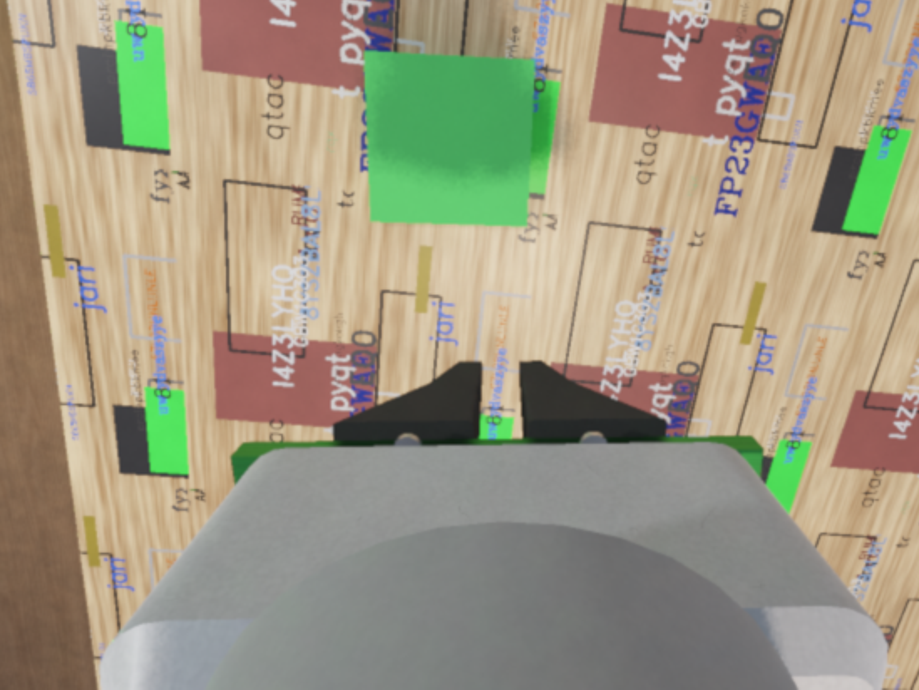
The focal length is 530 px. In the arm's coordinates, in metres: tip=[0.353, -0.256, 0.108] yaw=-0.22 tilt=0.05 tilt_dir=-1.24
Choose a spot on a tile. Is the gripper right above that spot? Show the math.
Tile: at (449, 138)
Spot straight below the gripper: (493, 239)
Gap right in the picture ≈ -0.025 m
Gap up in the picture ≈ 0.063 m
Picture right, in the arm's axes = (cos(yaw), sin(yaw)) = (cos(-0.22), sin(-0.22)) = (0.976, -0.218)
Picture up, in the arm's axes = (-sin(yaw), cos(yaw)) = (0.218, 0.976)
Move = gap right · picture right + gap up · picture up = -0.025 · (0.976, -0.218) + 0.063 · (0.218, 0.976) = (-0.011, 0.067) m
New position = tip + move = (0.353, -0.256) + (-0.011, 0.067) = (0.342, -0.189) m
Distance to move = √((-0.011)² + 0.067²) = 0.068 m
Lined up (within 0.02 m)? 0.068 ≥ 0.02, so no
